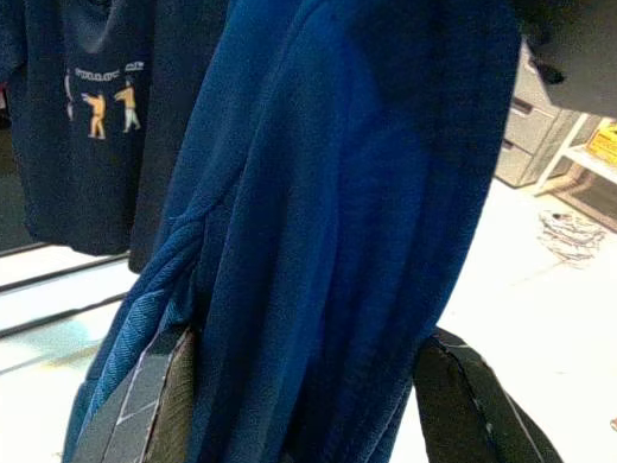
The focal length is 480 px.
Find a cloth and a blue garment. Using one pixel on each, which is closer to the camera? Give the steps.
Cloth: at (67, 38), depth ≈ 56.1 cm
Blue garment: at (335, 166), depth ≈ 9.2 cm
Compare the depths: 9.2 < 56.1
Closer: blue garment
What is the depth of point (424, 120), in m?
0.088
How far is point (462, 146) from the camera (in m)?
0.088
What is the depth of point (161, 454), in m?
0.076
